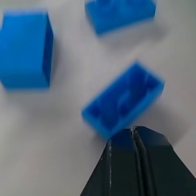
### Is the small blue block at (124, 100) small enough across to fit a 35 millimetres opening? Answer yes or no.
Yes.

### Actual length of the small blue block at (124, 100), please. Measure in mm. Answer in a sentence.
At full length, the small blue block at (124, 100) measures close to 32 millimetres.

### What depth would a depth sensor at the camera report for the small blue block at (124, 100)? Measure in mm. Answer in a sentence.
From the lens, the small blue block at (124, 100) is about 110 millimetres away.

